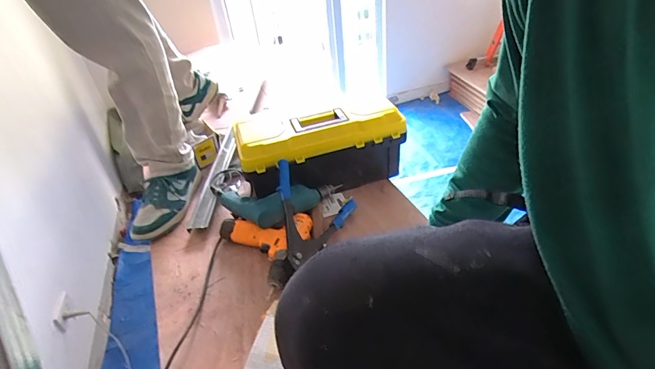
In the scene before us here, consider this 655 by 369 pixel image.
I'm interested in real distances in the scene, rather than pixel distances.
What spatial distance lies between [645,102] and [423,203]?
186.9 cm

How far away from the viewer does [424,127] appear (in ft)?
8.405

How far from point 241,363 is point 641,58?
0.668 metres

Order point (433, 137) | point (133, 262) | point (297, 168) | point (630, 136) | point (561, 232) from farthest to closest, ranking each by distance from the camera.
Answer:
point (433, 137), point (133, 262), point (297, 168), point (561, 232), point (630, 136)

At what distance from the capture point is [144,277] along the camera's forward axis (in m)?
1.787

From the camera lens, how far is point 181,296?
0.790 meters

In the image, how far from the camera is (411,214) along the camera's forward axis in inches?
35.42

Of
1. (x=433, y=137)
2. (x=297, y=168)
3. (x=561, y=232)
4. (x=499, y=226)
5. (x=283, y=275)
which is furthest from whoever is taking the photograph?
(x=433, y=137)

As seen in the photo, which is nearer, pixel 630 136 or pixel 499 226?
pixel 630 136

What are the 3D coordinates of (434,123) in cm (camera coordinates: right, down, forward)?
(71.2, -40.0, 257.7)

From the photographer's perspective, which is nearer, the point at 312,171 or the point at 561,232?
the point at 561,232

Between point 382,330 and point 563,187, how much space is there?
155 millimetres

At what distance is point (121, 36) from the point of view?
2.469 feet

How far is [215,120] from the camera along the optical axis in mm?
1388

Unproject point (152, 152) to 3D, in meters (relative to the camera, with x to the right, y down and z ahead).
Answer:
(-0.413, -0.076, 0.935)

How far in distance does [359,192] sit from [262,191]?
0.807ft

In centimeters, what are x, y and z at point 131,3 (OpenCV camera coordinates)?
(-38.2, -35.3, 77.3)

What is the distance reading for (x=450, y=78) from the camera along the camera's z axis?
2.715 metres

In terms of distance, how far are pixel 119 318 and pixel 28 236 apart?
738mm

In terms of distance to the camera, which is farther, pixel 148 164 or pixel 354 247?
pixel 148 164

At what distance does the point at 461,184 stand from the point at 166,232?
705 mm

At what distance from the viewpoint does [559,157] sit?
257 mm

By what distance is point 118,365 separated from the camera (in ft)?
4.663
